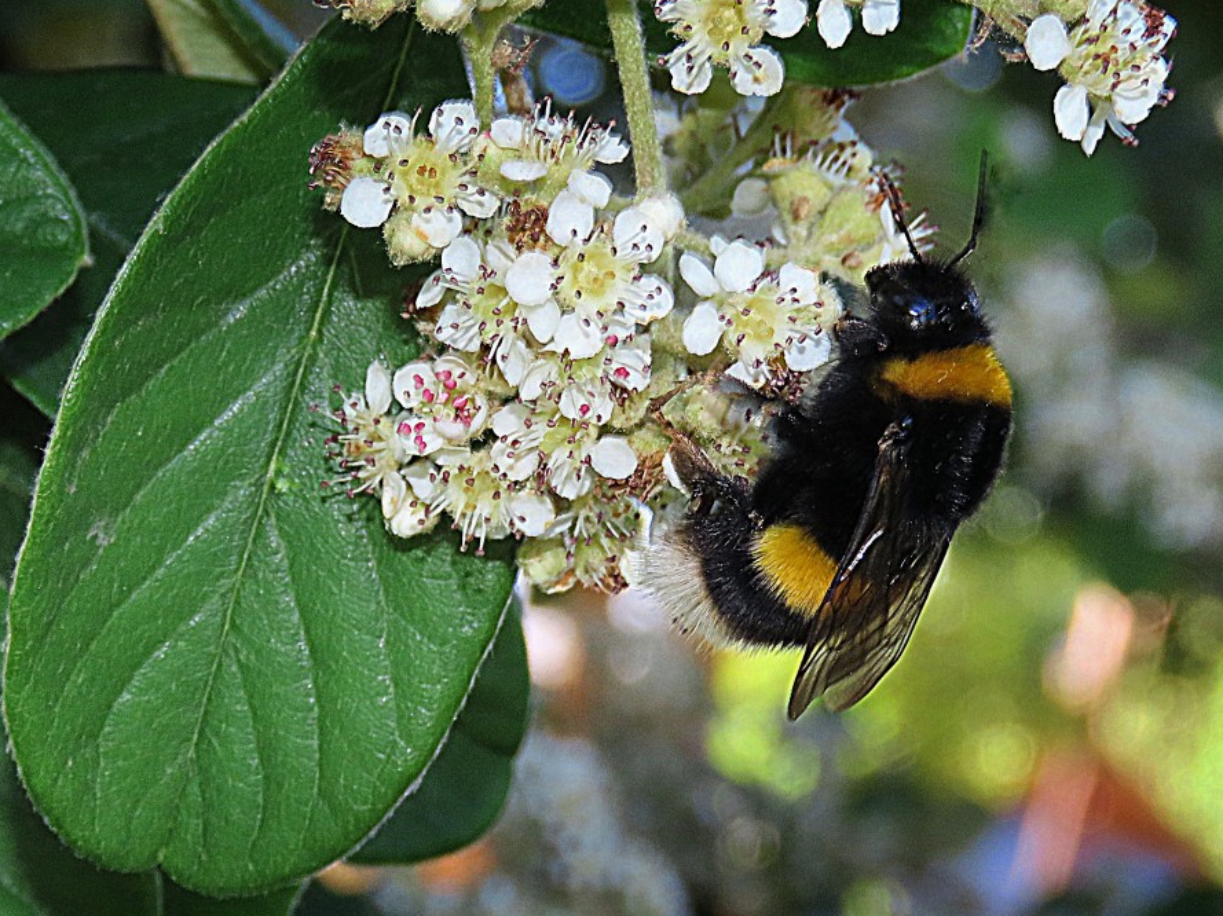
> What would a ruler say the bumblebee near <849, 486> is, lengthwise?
~25 millimeters
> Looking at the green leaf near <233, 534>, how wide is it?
~21 millimeters
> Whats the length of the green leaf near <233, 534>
~39 millimeters
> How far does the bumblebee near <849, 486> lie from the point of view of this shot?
~117 millimeters
